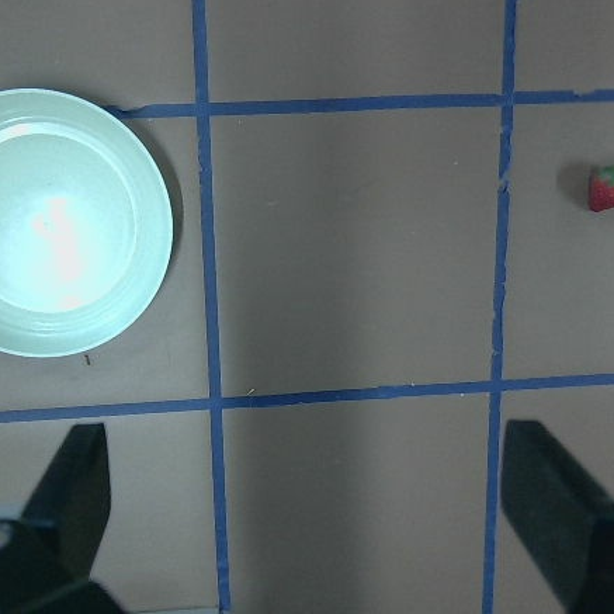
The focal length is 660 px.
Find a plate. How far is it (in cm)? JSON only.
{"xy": [35, 207], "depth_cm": 49.6}
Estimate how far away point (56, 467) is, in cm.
12.2
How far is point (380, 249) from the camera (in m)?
0.528
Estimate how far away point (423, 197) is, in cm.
52.3
